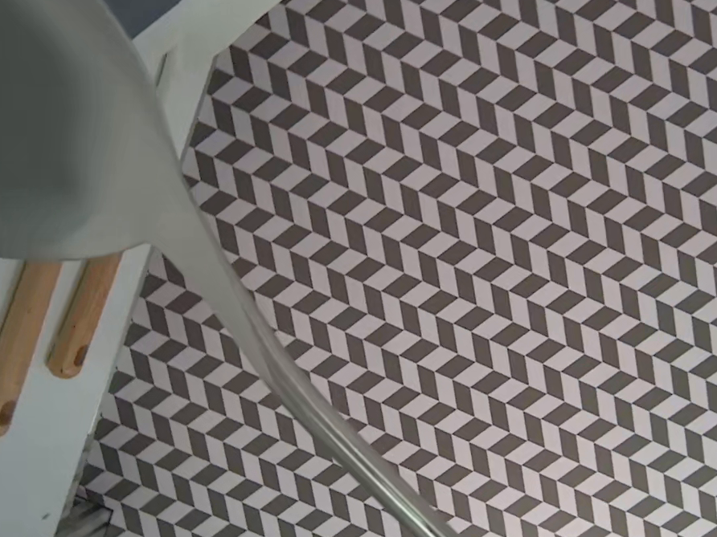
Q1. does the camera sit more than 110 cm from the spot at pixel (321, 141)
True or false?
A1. False.

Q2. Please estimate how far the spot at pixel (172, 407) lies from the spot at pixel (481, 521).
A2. About 34.7 cm.

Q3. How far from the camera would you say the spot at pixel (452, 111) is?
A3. Depth: 56.5 cm.

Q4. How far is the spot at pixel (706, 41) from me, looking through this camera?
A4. Around 54.6 cm.

